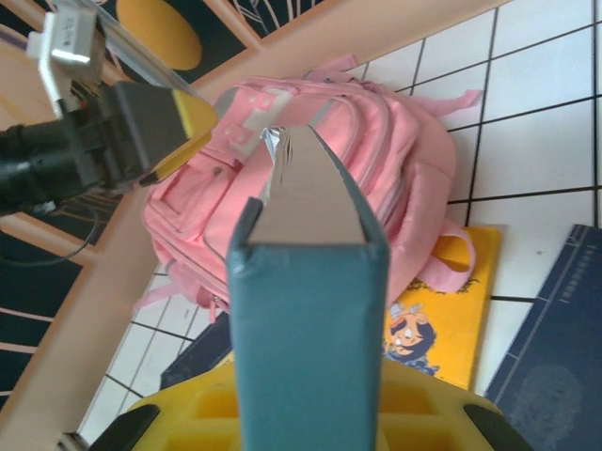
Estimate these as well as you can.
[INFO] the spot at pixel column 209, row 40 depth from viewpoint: 28 inches
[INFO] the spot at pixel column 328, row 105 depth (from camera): 16 inches
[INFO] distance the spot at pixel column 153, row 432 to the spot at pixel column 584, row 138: 16 inches
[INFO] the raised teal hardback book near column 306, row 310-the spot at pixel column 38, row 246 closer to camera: The raised teal hardback book near column 306, row 310
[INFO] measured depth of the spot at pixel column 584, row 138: 13 inches
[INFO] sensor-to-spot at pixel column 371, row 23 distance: 23 inches
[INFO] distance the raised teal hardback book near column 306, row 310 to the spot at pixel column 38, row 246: 31 inches
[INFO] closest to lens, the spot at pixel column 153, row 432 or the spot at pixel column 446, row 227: The spot at pixel column 153, row 432
